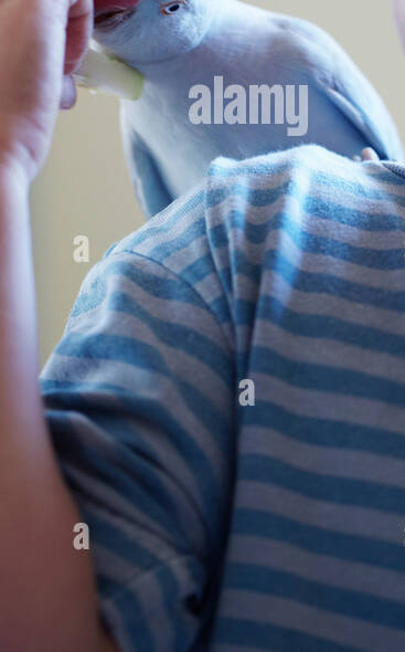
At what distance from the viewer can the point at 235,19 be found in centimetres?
72

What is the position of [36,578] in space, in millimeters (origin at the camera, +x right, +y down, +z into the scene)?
(-48, 73, 365)

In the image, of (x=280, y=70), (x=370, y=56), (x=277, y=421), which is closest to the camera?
(x=277, y=421)

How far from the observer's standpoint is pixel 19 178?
0.39 m

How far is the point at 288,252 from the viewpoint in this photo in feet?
1.49

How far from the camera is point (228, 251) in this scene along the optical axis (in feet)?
1.47

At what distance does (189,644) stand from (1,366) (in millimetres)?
114

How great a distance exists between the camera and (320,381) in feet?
1.43

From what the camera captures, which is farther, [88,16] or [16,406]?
[88,16]

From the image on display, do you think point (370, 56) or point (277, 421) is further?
point (370, 56)

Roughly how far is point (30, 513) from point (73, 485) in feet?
0.09

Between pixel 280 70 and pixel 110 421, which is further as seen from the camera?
pixel 280 70

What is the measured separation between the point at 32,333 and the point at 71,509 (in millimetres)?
56

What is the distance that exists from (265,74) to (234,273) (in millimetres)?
314

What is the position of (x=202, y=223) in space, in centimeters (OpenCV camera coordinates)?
(0, -4, 46)

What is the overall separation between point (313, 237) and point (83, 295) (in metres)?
0.09

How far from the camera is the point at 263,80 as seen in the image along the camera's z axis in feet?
2.39

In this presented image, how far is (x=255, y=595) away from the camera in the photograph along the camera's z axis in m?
0.42

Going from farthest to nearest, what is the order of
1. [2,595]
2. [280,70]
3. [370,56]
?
[370,56]
[280,70]
[2,595]

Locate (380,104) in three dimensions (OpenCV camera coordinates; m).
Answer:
(0.12, -0.15, 0.78)

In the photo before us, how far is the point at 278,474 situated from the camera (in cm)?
43

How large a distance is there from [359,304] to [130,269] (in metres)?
0.09

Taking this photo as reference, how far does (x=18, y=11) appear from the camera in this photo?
0.41 m
